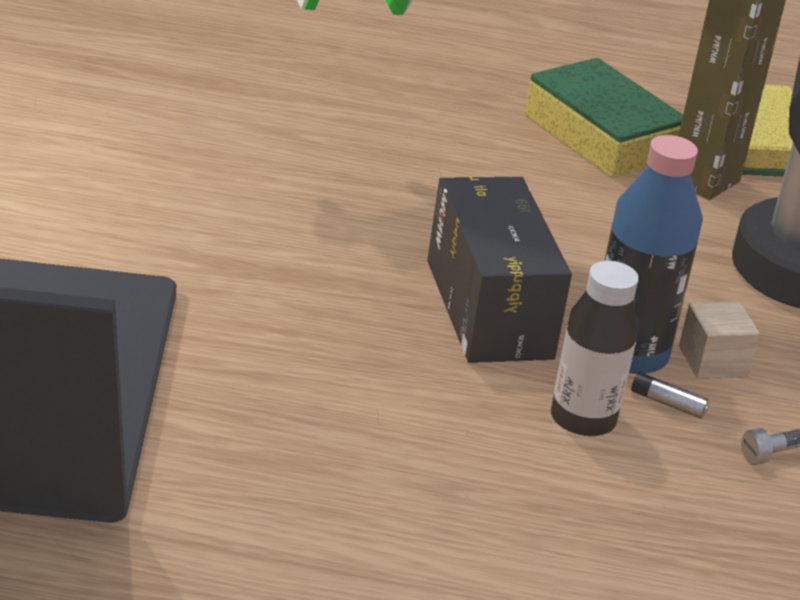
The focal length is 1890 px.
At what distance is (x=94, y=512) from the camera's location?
108.0 cm

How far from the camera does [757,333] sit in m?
1.260

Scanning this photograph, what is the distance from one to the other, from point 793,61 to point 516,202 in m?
0.505

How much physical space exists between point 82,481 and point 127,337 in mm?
187

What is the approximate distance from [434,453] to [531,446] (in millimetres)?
64

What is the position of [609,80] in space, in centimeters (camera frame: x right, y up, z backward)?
(17.1, 17.9, -153.8)

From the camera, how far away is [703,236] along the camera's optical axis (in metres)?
1.428

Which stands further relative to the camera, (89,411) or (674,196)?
(674,196)

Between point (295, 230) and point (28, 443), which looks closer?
point (28, 443)

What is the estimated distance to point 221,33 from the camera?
161.3cm

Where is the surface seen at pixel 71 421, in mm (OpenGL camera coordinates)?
(-172, -64, -991)

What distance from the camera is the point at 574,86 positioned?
152.3cm

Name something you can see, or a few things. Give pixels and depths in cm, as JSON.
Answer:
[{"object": "bottle", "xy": [597, 352], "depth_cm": 117.1}, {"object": "sponge", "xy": [600, 114], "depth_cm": 148.8}]

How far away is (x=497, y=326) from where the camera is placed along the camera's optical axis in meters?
1.245

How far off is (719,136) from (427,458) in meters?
0.419

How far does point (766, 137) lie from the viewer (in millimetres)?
1513

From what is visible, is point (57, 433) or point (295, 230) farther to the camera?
point (295, 230)

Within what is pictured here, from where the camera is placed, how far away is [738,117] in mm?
1443
